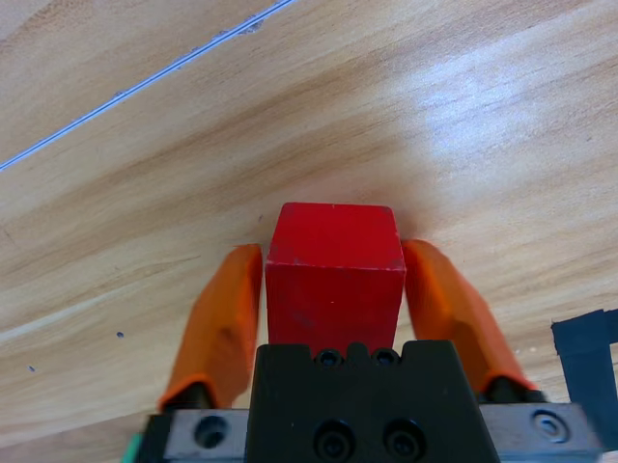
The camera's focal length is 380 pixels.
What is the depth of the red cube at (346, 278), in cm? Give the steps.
Actual size ≈ 4.1 cm
Edges: (266, 278), (405, 278)
Apparent size = 405 - 266 = 139 px
Distance from the camera = focal length × actual size / apparent size = 380 × 4.1 / 139 = 11.2 cm
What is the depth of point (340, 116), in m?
0.125
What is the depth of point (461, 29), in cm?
10.9
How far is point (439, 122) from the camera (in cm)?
12.3
